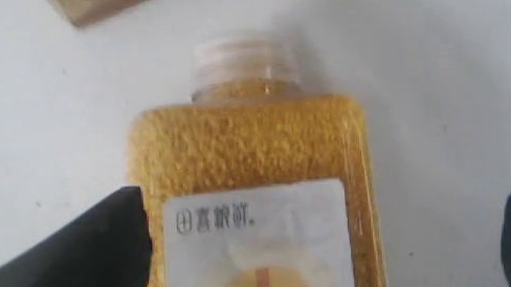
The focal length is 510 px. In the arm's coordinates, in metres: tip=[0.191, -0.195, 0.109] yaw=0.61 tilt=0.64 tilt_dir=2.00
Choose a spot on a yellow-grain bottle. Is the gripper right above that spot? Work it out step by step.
Yellow-grain bottle: pixel (254, 161)
Going straight down, the gripper lands at: (306, 224)
Offset right in the image ≈ -0.017 m
Offset up in the image ≈ 0.019 m
Image right, in the arm's axes = (cos(yaw), sin(yaw)) = (cos(0.61), sin(0.61)) = (0.820, 0.573)
Image up, in the arm's axes = (-sin(yaw), cos(yaw)) = (-0.573, 0.820)
Move = offset right * image right + offset up * image up = -0.017 * (0.820, 0.573) + 0.019 * (-0.573, 0.820) = (-0.025, 0.006) m
Target = tip + move = (0.191, -0.195) + (-0.025, 0.006) = (0.166, -0.189) m
Distance to move = sqrt((-0.025)^2 + 0.006^2) = 0.026 m
Lined up (within 0.02 m)? 0.026 >= 0.02, so no
